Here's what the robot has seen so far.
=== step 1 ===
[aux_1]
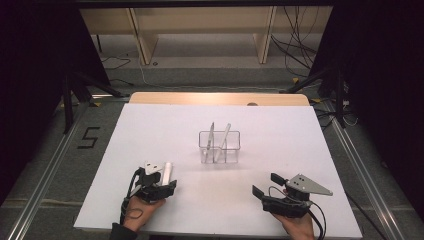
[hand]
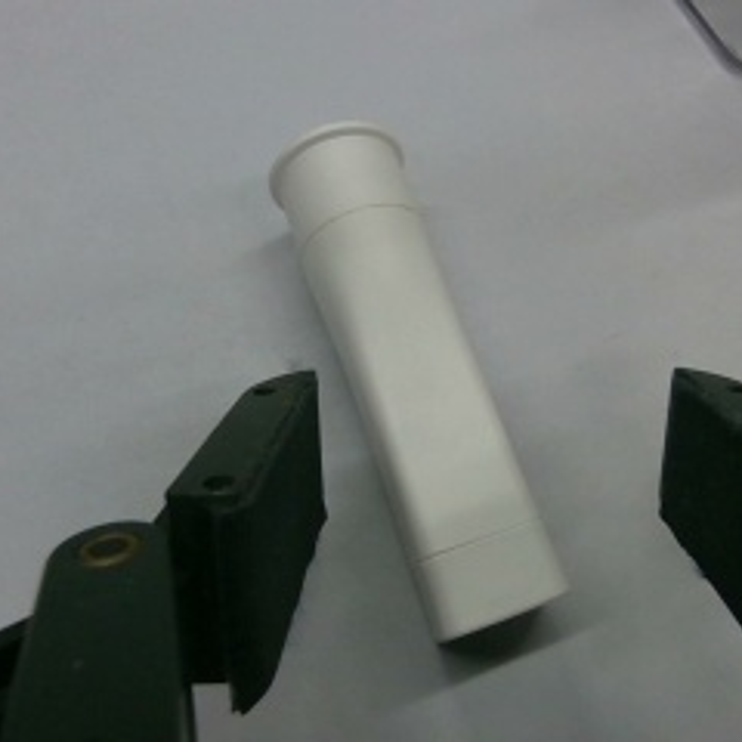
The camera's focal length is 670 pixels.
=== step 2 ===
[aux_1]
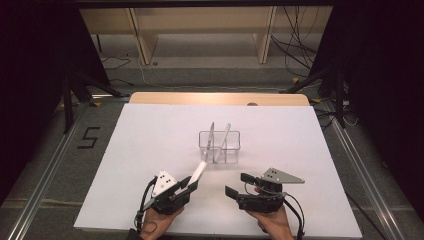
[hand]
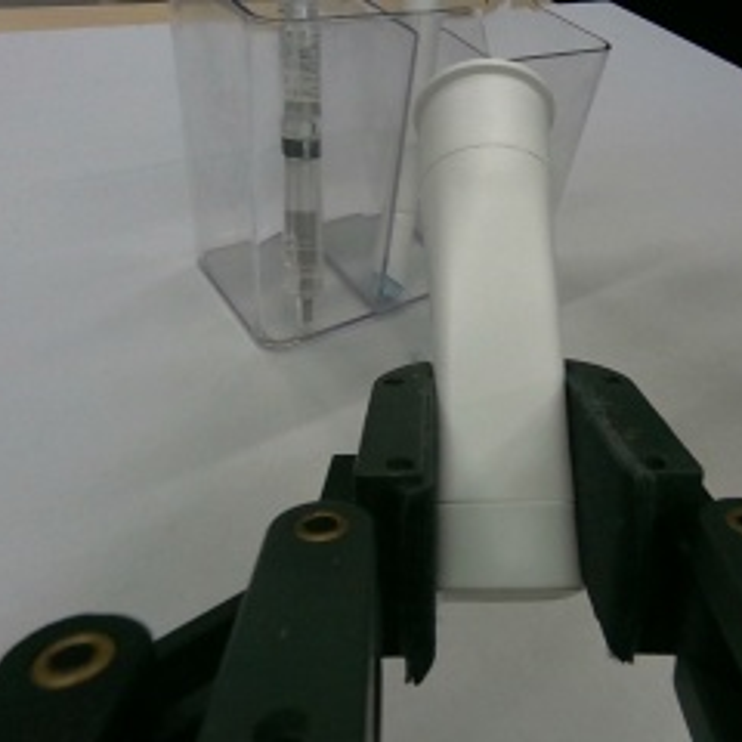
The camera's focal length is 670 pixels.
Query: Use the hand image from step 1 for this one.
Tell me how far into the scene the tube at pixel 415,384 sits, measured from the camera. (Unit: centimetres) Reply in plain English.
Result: It's roughly 10.7 centimeters from the lens.
